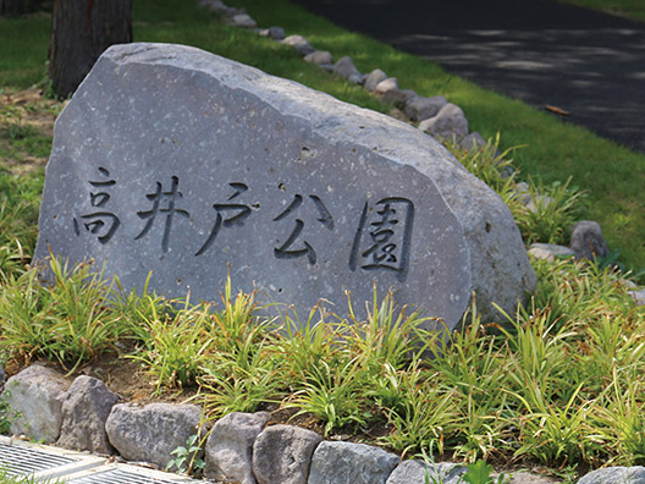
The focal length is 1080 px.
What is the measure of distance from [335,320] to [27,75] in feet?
19.1

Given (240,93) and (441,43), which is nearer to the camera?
(240,93)

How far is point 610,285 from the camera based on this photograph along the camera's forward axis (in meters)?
5.10

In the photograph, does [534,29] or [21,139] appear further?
[534,29]

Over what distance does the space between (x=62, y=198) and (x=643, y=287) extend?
2991mm

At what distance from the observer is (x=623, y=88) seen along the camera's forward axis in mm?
10016

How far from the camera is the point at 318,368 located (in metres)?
4.05

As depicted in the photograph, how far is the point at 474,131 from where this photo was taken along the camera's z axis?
26.1 ft

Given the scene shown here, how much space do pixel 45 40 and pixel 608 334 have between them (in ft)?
26.4

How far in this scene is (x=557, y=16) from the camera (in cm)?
1426

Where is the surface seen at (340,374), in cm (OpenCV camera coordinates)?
(6, 48, 394)

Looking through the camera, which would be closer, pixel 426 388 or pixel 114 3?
pixel 426 388

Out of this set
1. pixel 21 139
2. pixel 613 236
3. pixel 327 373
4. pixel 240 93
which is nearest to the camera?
pixel 327 373

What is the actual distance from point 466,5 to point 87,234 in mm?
11050

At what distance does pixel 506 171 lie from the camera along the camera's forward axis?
710 cm

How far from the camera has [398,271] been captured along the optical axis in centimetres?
438

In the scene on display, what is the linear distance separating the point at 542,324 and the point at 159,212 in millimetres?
1825

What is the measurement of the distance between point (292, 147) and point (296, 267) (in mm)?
520

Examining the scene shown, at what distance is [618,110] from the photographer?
919 cm

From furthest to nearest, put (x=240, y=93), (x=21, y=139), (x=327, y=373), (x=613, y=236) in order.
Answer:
(x=21, y=139) → (x=613, y=236) → (x=240, y=93) → (x=327, y=373)

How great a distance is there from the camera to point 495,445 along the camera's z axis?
3.73 m

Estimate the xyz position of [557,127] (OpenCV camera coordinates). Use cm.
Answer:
(178, -87, 827)

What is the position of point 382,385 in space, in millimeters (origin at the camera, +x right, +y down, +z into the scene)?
(216, 514, 3898)
